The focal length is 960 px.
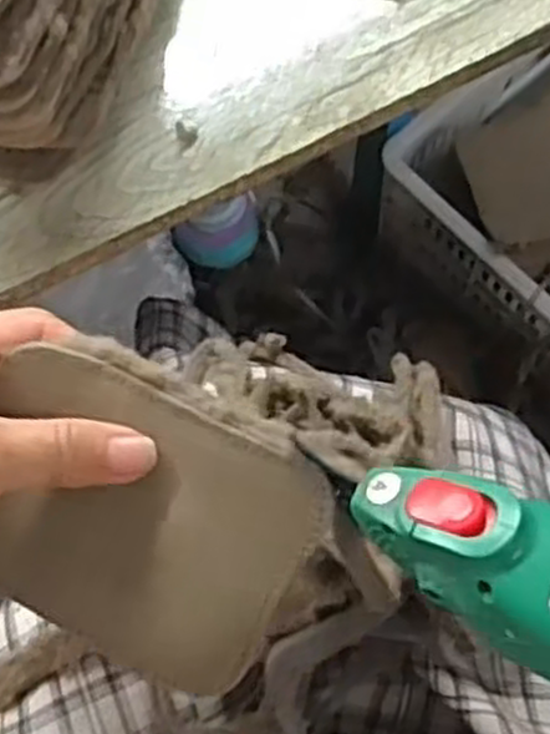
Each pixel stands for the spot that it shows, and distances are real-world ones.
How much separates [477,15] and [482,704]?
326 millimetres

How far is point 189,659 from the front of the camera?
0.31 meters

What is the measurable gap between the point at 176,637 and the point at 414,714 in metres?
0.17

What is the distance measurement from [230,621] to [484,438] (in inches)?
9.01

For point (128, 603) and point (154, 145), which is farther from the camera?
point (154, 145)

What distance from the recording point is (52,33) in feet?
1.29

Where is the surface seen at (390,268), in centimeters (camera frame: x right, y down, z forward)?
(11.4, -9.8, 95.3)

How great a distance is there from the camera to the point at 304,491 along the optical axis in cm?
28.8

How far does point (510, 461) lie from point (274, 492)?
0.23 m

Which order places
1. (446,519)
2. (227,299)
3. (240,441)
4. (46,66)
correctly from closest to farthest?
(446,519) → (240,441) → (46,66) → (227,299)

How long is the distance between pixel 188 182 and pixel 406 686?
0.25 m

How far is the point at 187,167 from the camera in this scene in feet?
1.50

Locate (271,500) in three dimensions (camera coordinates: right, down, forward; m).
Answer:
(-0.001, 0.040, 0.292)

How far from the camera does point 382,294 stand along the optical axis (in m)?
0.96

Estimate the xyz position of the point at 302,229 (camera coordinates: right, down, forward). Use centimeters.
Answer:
(3.0, -14.9, 103.8)

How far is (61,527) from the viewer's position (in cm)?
30.7

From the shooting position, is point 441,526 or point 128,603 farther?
point 128,603

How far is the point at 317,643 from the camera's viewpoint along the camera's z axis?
0.38 meters

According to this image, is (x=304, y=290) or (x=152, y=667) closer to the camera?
(x=152, y=667)

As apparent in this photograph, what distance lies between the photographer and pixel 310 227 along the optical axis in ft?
3.40

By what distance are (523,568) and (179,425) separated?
0.11 meters

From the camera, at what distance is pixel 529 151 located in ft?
3.08

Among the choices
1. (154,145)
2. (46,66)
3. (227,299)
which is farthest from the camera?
(227,299)
